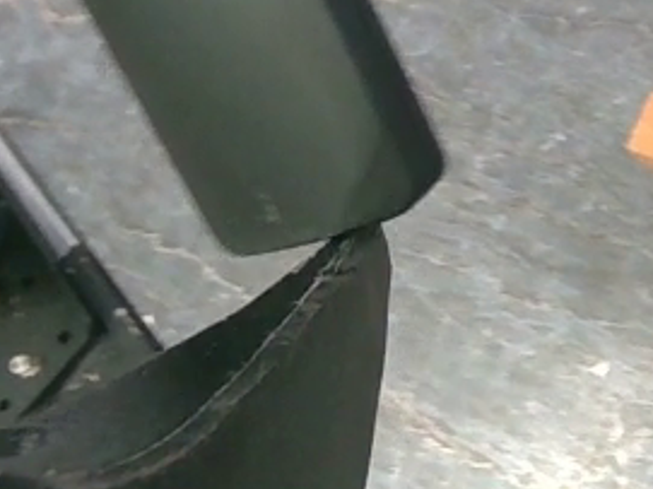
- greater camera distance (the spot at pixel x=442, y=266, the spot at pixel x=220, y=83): spot at pixel x=442, y=266
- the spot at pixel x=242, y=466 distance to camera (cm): 8.7
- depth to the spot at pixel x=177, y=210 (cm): 51.1
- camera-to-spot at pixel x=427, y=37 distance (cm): 46.1
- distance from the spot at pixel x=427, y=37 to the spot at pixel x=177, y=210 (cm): 14.3
